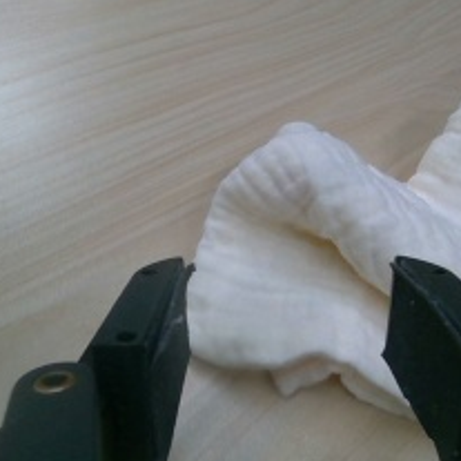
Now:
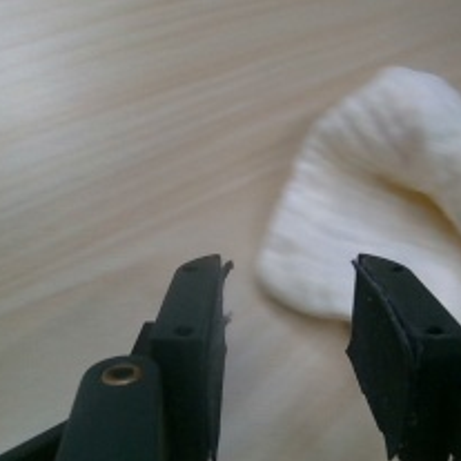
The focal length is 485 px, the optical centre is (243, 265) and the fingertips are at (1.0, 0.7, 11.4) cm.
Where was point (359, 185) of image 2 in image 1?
[269, 235]
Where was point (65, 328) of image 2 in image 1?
out of view
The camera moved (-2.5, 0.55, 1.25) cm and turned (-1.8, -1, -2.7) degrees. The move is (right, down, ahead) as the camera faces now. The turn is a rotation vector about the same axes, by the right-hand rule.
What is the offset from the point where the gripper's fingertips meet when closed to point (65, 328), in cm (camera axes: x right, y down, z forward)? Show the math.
In image 1: out of view, so can't triangulate
Depth by eye ~ 12.7 cm
Right of the camera = (x - centre x) * depth / focal length = (65 - 243) * 12.7 / 485 = -4.7 cm
Down from the camera = (y - centre y) * depth / focal length = (328 - 265) * 12.7 / 485 = 1.6 cm
From the fingertips = (right, down, depth) - fingertips = (-4.7, 1.6, 12.7) - (1.0, 0.7, 11.4) = (-5.7, 0.9, 1.3) cm
Between the fingers? no
